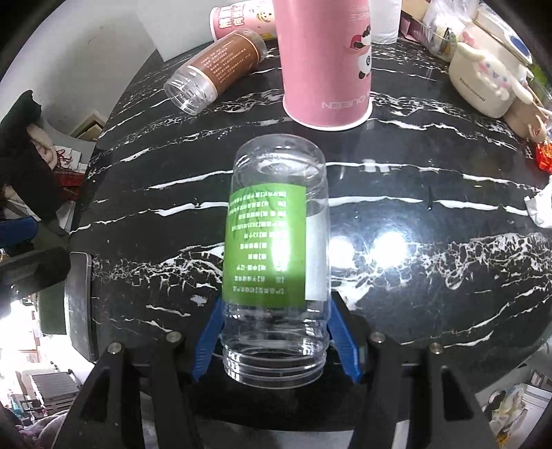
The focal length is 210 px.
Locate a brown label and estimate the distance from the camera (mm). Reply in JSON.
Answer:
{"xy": [214, 69], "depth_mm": 158}

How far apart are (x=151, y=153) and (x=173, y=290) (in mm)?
163

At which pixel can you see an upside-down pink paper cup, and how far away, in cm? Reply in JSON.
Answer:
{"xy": [324, 62], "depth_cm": 10.2}

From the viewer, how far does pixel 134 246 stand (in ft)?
0.59

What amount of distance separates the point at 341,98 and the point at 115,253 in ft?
0.86

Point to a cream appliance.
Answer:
(483,82)

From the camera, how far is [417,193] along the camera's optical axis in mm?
138

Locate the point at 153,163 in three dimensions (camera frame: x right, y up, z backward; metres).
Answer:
(-0.137, 0.085, -0.201)

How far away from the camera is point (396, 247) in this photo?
0.13 metres

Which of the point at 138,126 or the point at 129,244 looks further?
the point at 138,126

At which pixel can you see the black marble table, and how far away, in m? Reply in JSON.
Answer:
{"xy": [431, 294], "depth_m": 0.121}

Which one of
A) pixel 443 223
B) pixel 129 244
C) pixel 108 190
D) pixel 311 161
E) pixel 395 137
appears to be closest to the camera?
pixel 311 161

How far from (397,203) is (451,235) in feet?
0.18

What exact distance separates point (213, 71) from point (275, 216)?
7.25 inches

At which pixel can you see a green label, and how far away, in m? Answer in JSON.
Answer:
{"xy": [272, 241], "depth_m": 0.090}

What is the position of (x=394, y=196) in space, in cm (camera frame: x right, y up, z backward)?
(9.2, 3.3, -14.2)

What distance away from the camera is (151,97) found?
0.812ft

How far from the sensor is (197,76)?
0.506 feet

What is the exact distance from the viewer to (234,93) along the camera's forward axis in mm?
202

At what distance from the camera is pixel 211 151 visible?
185mm

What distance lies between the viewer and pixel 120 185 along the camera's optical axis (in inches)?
8.18

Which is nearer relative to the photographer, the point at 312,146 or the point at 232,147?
the point at 312,146
